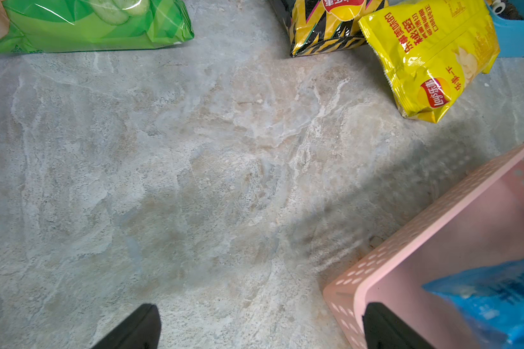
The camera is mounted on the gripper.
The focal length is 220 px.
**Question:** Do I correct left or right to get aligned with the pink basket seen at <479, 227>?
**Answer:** Right

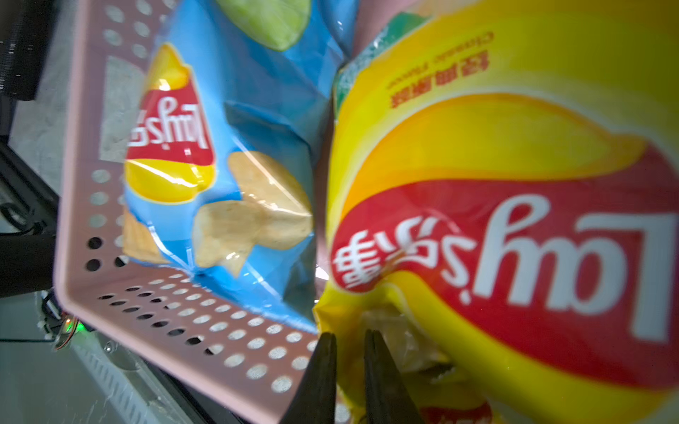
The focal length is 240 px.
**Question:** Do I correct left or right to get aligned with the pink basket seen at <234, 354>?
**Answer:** Left

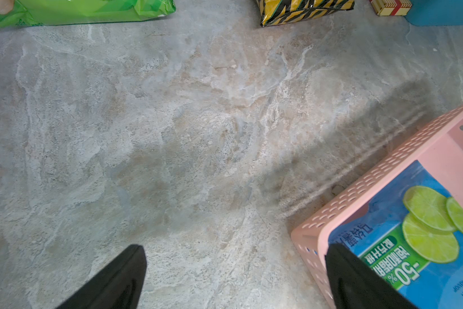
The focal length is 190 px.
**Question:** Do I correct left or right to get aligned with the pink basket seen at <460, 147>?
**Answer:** Right

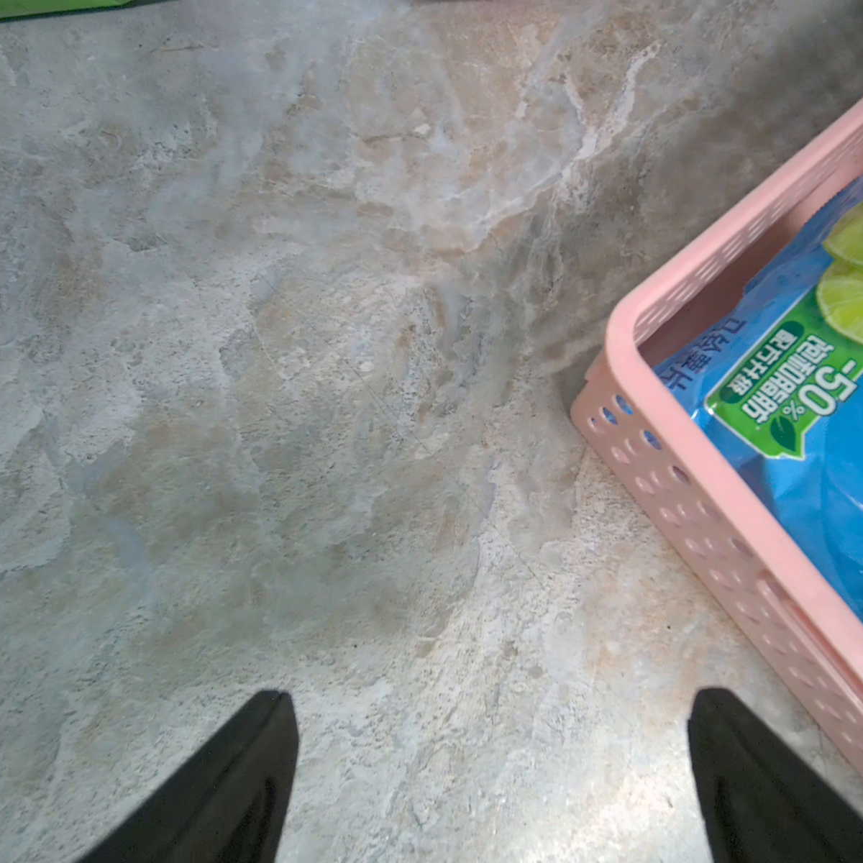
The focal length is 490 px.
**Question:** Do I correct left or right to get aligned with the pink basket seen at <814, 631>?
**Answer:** Right

